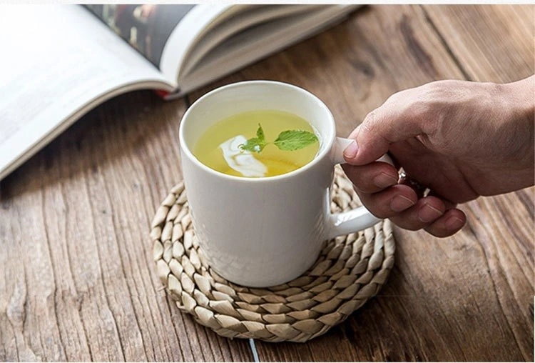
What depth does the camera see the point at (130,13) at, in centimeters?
85 cm.
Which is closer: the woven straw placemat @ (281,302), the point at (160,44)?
I'd say the woven straw placemat @ (281,302).
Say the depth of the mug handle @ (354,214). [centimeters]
Approximately 67 cm.
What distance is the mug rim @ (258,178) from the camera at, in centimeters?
Close to 60 cm.
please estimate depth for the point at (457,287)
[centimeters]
Around 68 cm.
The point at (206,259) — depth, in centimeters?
68 cm or so.
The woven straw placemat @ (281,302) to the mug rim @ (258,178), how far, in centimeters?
Just about 9 cm.
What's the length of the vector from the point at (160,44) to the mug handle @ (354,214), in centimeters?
It's about 23 cm.
